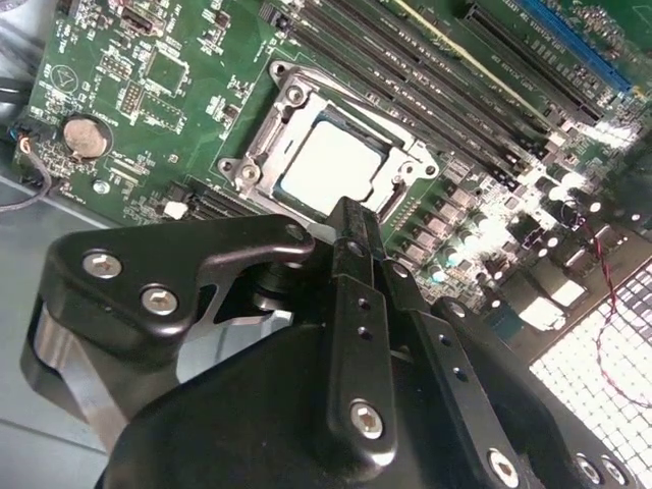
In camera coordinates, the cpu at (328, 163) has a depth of 21 centimeters.
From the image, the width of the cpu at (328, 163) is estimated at 4 centimeters.
